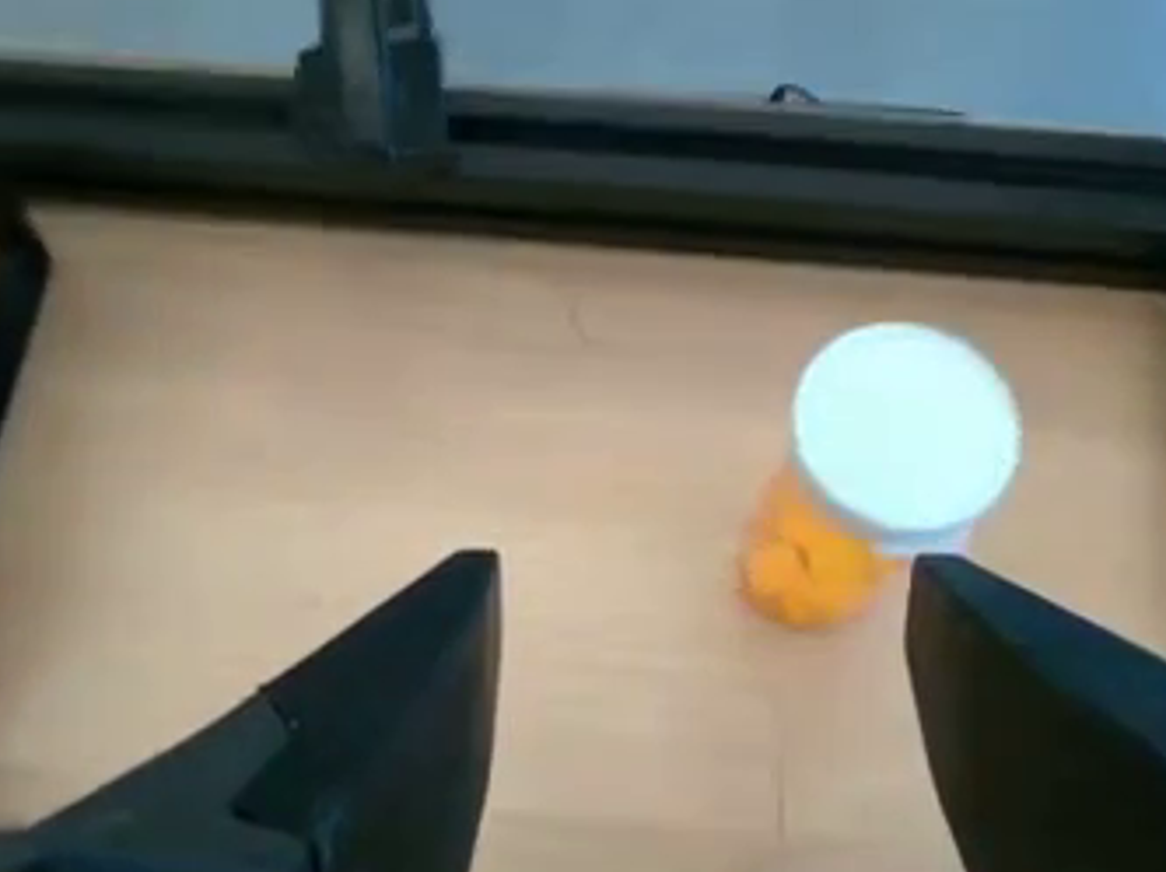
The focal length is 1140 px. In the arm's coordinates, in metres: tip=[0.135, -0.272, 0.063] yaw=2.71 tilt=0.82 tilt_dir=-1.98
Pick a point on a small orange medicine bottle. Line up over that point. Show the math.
Small orange medicine bottle: at (873, 478)
Where the gripper would land: (676, 761)
Gap right in the image ≈ 0.020 m
Gap up in the image ≈ 0.020 m
Image right, in the arm's axes = (cos(yaw), sin(yaw)) = (cos(2.71), sin(2.71)) = (-0.908, 0.418)
Image up, in the arm's axes = (-sin(yaw), cos(yaw)) = (-0.418, -0.908)
Move = gap right × image right + gap up × image up = 0.020 × (-0.908, 0.418) + 0.020 × (-0.418, -0.908) = (-0.027, -0.010) m
New position = tip + move = (0.135, -0.272) + (-0.027, -0.010) = (0.108, -0.282) m
Length of the move = √((-0.027)² + (-0.010)²) = 0.029 m
Lined up already (within 0.02 m)? 0.029 ≥ 0.02, so no
